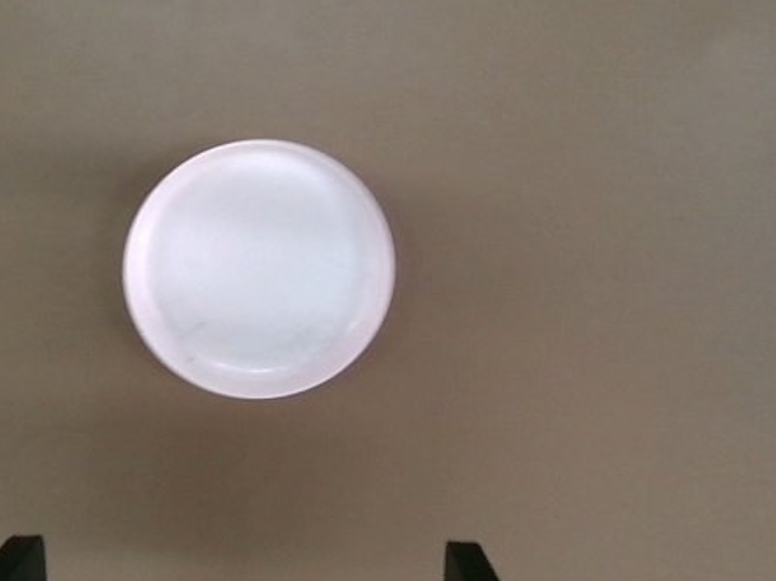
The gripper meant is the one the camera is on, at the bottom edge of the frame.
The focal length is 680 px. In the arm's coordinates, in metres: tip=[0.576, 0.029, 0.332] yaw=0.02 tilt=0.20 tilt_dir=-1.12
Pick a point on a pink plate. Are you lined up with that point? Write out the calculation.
Pink plate: at (258, 271)
Going straight down, the gripper lands at: (235, 259)
Offset right in the image ≈ 0.016 m
Offset up in the image ≈ -0.009 m
Image right, in the arm's axes = (cos(yaw), sin(yaw)) = (cos(0.02), sin(0.02)) = (1.000, 0.020)
Image up, in the arm's axes = (-sin(yaw), cos(yaw)) = (-0.020, 1.000)
Move = offset right × image right + offset up × image up = 0.016 × (1.000, 0.020) + (-0.009) × (-0.020, 1.000) = (0.016, -0.009) m
Target = tip + move = (0.576, 0.029) + (0.016, -0.009) = (0.592, 0.020) m
Length of the move = √(0.016² + (-0.009)²) = 0.018 m
Lined up (within 0.02 m)? 0.018 < 0.02, so yes
